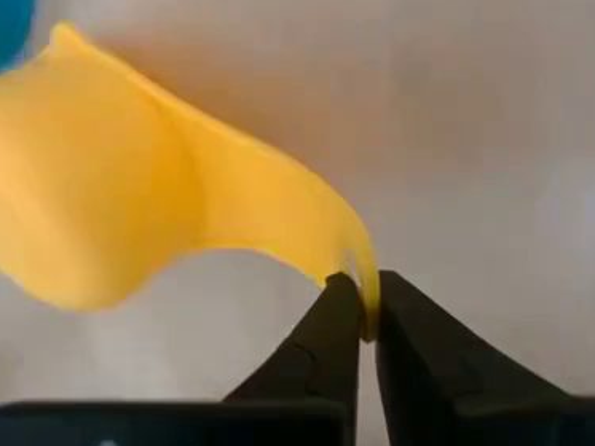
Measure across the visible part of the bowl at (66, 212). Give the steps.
Actual size: about 5.6 cm
Edges: (108, 306), (219, 122)
Size in pixels = sqrt((219 - 108)^2 + (306 - 122)^2) = 215 px
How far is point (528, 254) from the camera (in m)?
0.14
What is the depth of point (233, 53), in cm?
14.0
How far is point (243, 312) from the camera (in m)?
0.18
